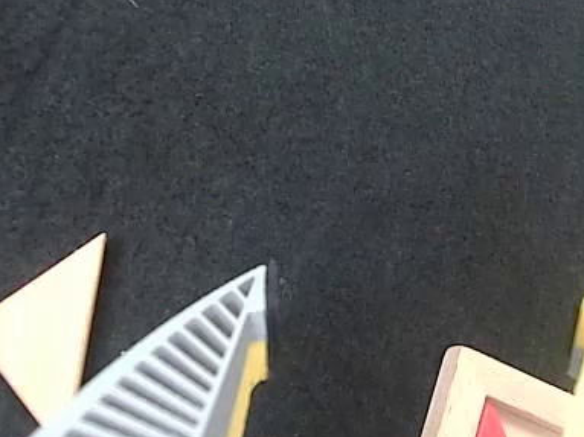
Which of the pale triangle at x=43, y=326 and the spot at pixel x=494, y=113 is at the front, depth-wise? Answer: pale triangle at x=43, y=326
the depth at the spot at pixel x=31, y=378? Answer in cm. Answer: 15.7
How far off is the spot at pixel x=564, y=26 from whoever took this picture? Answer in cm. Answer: 23.1
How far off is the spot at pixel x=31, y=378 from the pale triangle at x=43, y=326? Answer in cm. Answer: 1.1
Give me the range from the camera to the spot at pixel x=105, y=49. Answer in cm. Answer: 18.3
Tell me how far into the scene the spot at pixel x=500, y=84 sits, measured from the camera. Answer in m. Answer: 0.217
